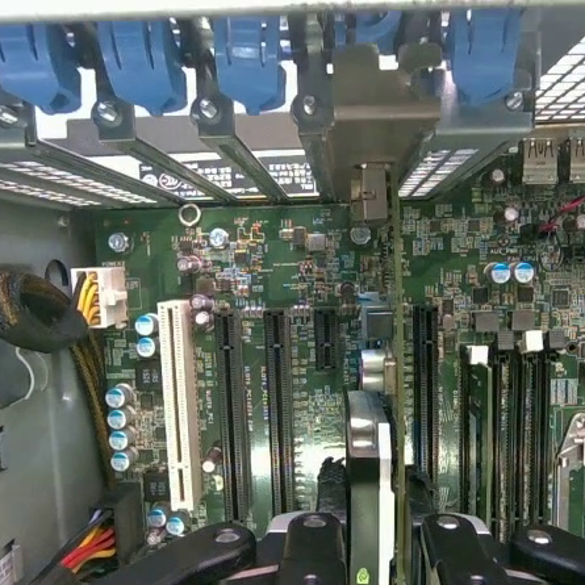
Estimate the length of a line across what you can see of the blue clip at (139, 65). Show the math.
True size ≈ 1.2 cm
Opposite edges: (107, 75), (177, 55)
Size in the image = √((177 − 107)² + (75 − 55)²) = 73 px
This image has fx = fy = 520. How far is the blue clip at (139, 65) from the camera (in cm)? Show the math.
Depth = focal length × true size / size in the image = 520 × 1.2 / 73 = 8.5 cm
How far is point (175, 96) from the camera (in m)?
0.095
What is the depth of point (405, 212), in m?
0.213
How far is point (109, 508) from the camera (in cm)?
20.2
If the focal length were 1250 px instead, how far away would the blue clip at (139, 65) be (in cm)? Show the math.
Depth = focal length × true size / size in the image = 1250 × 1.2 / 73 = 20.5 cm
